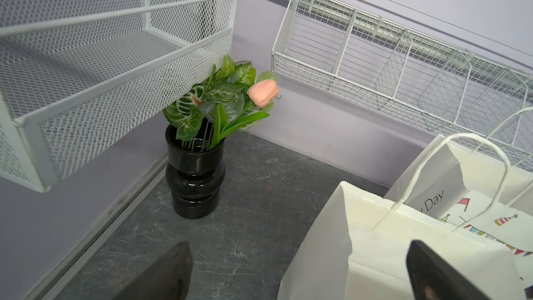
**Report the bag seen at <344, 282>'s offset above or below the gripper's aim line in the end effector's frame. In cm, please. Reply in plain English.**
On the wrist cam picture, the bag seen at <344, 282> is away from where the fingers aim, vertically, by 9.5 cm down.

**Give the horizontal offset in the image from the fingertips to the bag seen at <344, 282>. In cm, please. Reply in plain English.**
In the left-right direction, the bag seen at <344, 282> is displaced from the claw by 4.1 cm to the right.

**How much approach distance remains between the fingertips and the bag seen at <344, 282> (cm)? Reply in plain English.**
The forward offset of the bag seen at <344, 282> from the gripper's fingertips along the approach axis is 4.4 cm.

